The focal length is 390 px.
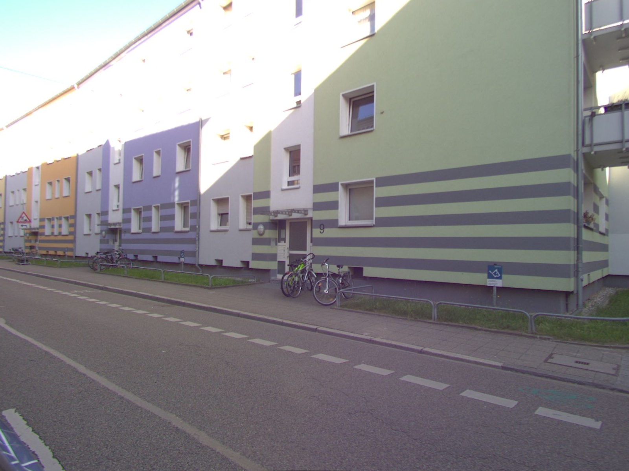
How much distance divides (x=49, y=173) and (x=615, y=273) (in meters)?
36.3

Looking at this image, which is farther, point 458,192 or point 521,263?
point 458,192

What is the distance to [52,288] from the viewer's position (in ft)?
45.7

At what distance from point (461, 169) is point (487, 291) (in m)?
2.92

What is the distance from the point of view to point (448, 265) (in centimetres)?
979

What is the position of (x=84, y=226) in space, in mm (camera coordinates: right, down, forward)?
(-15410, -598, 26018)

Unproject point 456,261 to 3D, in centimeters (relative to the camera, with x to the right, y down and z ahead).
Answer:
(348, 63, 968)

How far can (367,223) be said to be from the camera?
38.6ft

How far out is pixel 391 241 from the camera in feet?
35.6

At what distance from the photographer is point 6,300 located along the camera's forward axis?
10.2 metres

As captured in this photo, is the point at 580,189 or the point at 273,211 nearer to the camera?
the point at 580,189

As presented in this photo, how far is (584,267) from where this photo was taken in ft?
27.4

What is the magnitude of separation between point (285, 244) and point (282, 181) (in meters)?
2.19

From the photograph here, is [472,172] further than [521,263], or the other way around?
[472,172]

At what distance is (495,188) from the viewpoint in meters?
9.17

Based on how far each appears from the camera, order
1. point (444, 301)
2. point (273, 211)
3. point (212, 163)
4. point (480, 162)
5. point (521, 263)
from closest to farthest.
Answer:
point (521, 263), point (480, 162), point (444, 301), point (273, 211), point (212, 163)

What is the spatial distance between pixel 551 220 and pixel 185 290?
10374 millimetres

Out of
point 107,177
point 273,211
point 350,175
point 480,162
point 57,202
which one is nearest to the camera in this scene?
point 480,162

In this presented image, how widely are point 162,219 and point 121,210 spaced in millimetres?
4985

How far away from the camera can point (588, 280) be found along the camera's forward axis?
381 inches

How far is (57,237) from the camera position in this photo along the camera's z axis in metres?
29.0

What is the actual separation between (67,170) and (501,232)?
29810mm

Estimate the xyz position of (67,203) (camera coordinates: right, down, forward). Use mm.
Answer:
(-17890, -2213, 28088)
